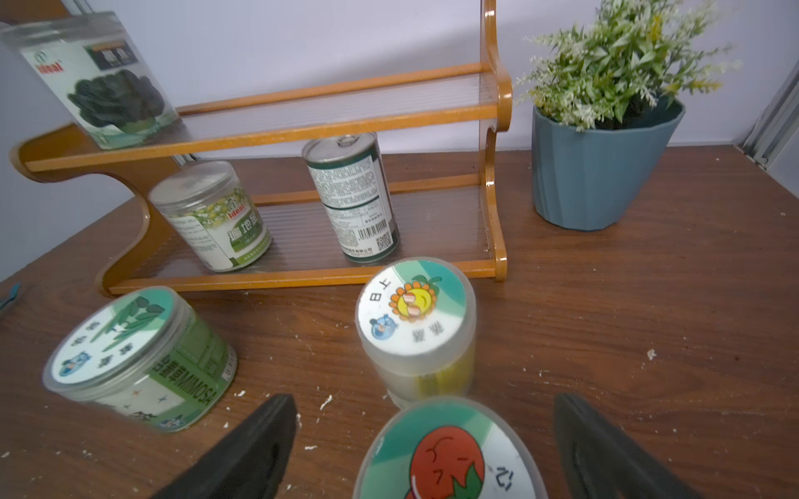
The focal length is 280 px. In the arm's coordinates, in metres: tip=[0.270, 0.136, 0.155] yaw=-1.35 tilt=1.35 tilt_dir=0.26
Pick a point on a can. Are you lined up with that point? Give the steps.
Can: at (345, 161)
Spot straight below the gripper: (432, 464)
Error right in the picture ≈ -0.065 m
Error up in the picture ≈ 0.205 m
Picture right, in the arm's axes = (cos(yaw), sin(yaw)) = (cos(-1.35), sin(-1.35)) = (0.219, -0.976)
Picture up, in the arm's axes = (-sin(yaw), cos(yaw)) = (0.976, 0.219)
Move = error right · picture right + error up · picture up = -0.065 · (0.219, -0.976) + 0.205 · (0.976, 0.219) = (0.186, 0.108) m
New position = tip + move = (0.270, 0.136) + (0.186, 0.108) = (0.456, 0.244) m
Length of the move = √(0.186² + 0.108²) = 0.215 m
Lined up (within 0.02 m)? 0.215 ≥ 0.02, so no
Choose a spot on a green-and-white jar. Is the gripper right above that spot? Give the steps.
Green-and-white jar: at (201, 198)
Spot straight below the gripper: (432, 464)
Error right in the picture ≈ -0.232 m
Error up in the picture ≈ 0.217 m
Picture right, in the arm's axes = (cos(yaw), sin(yaw)) = (cos(-1.35), sin(-1.35)) = (0.219, -0.976)
Picture up, in the arm's axes = (-sin(yaw), cos(yaw)) = (0.976, 0.219)
Move = error right · picture right + error up · picture up = -0.232 · (0.219, -0.976) + 0.217 · (0.976, 0.219) = (0.161, 0.274) m
New position = tip + move = (0.270, 0.136) + (0.161, 0.274) = (0.431, 0.410) m
Length of the move = √(0.161² + 0.274²) = 0.318 m
Lined up (within 0.02 m)? 0.318 ≥ 0.02, so no
